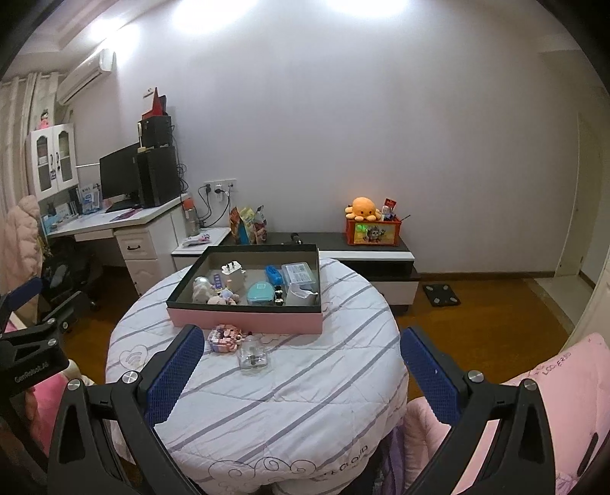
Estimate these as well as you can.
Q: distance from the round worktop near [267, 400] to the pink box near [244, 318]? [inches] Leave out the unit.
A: 5.7
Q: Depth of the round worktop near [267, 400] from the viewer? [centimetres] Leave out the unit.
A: 26.9
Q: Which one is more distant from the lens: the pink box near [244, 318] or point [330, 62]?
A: point [330, 62]
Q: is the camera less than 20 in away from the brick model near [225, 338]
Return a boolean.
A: true
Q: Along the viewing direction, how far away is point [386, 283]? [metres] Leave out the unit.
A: 1.299
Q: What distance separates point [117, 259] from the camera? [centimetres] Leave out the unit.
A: 190.9
